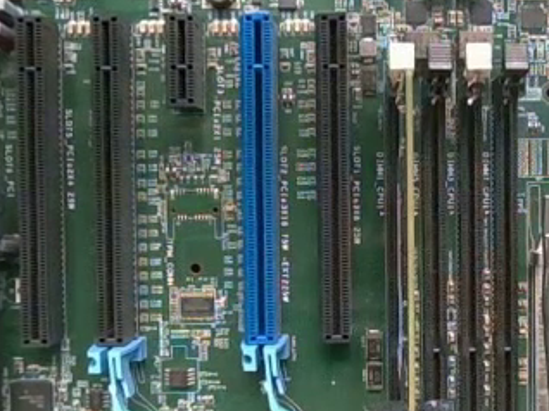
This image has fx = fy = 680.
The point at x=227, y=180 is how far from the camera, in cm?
19.8 cm

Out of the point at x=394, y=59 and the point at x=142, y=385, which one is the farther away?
The point at x=142, y=385

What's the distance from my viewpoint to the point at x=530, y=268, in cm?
18.8 cm

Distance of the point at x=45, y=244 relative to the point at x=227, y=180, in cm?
5.2 cm

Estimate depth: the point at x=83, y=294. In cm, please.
20.3 cm

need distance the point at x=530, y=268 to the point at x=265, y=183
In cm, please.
8.0 cm

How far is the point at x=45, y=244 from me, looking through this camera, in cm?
19.7 cm

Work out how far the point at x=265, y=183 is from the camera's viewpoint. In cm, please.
18.9 cm

